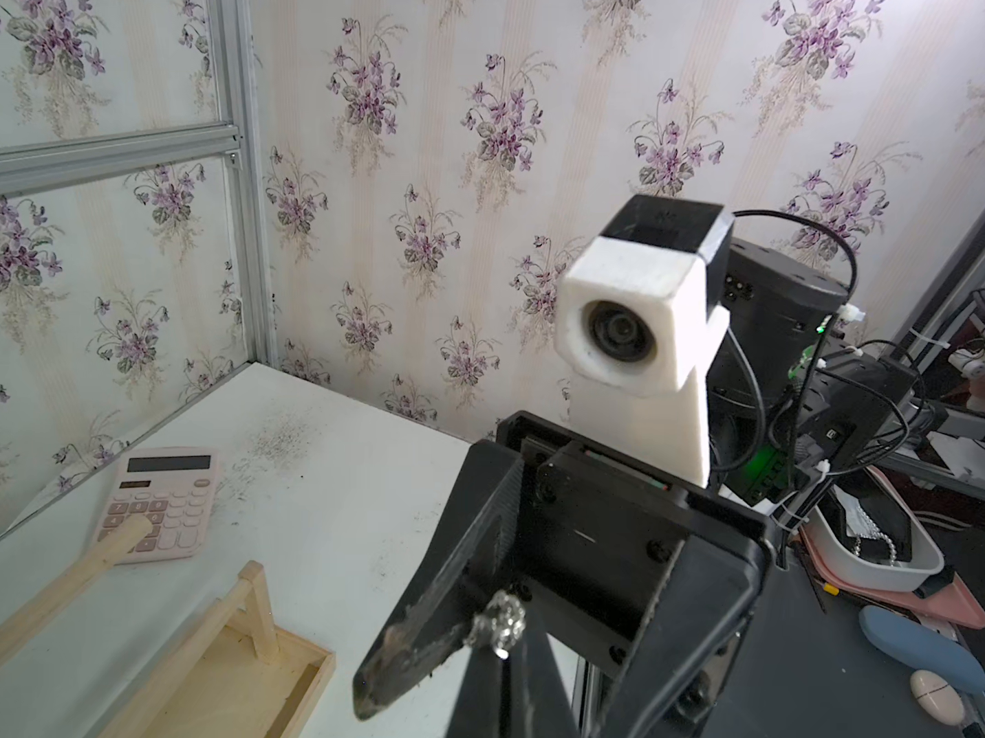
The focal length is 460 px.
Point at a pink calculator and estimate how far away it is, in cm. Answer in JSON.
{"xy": [166, 483], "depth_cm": 62.5}
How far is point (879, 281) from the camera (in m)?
0.618
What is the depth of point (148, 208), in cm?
65.0
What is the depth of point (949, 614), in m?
0.730
